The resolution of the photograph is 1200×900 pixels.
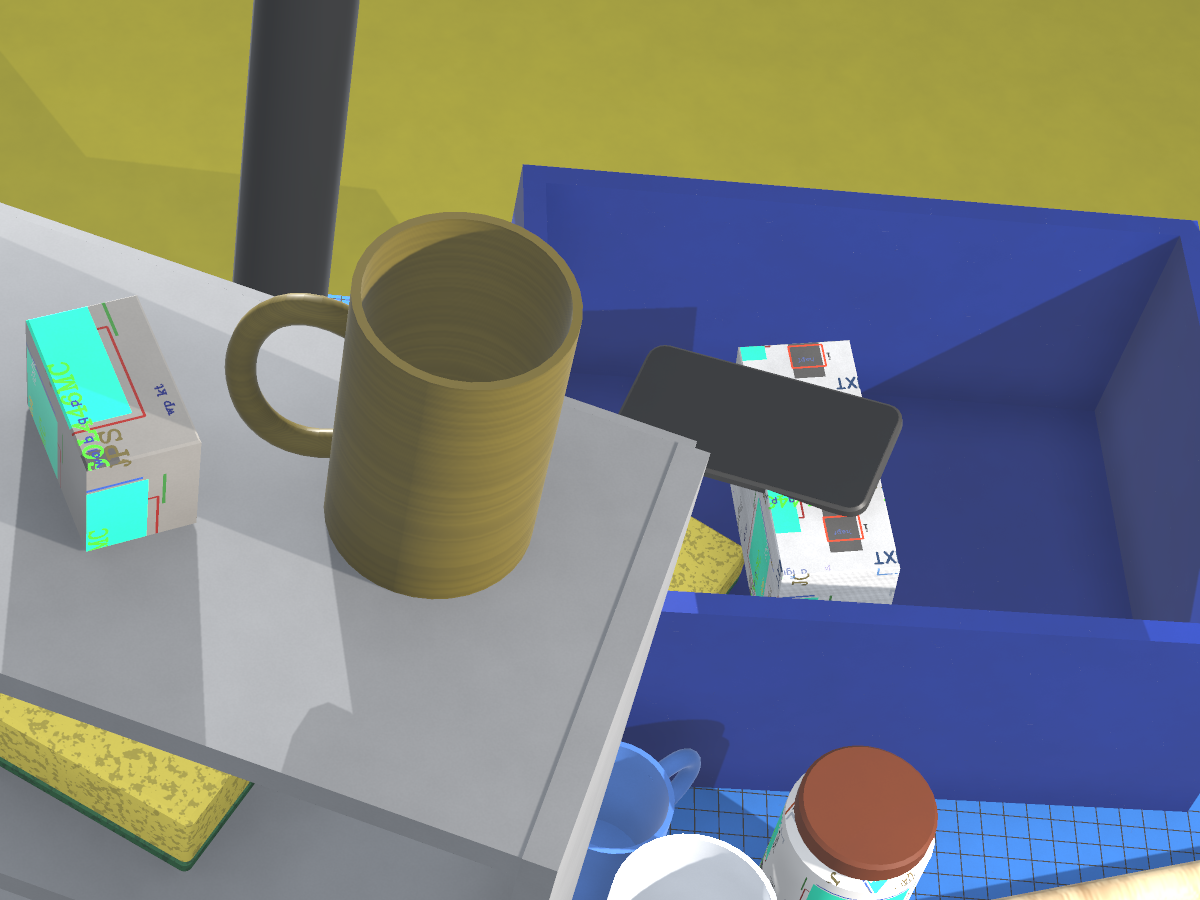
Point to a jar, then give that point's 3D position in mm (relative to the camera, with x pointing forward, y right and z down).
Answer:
(853,829), at (1332, 126, 188)

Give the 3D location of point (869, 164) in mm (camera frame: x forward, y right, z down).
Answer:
(3133, 315, -333)

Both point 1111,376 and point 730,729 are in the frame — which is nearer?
point 730,729

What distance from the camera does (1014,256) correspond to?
5.174ft

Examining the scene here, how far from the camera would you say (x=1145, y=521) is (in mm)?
1592

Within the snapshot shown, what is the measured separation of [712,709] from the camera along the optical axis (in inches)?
56.04

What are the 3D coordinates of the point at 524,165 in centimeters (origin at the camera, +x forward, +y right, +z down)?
(151.9, -4.3, -16.1)

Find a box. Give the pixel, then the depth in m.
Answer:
(112, 422), 0.848 m

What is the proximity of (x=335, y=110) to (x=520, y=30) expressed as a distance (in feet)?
6.277

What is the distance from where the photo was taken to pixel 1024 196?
3141 mm

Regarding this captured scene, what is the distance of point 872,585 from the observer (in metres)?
1.438

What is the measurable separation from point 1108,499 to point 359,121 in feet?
5.132

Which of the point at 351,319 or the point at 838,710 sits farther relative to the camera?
the point at 838,710

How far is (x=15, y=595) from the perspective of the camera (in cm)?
85.7

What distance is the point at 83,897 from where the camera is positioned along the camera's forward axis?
942 mm

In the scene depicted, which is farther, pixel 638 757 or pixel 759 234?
pixel 759 234

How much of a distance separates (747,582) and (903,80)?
5.766ft

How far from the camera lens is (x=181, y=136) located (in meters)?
2.992

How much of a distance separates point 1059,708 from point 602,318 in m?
0.371
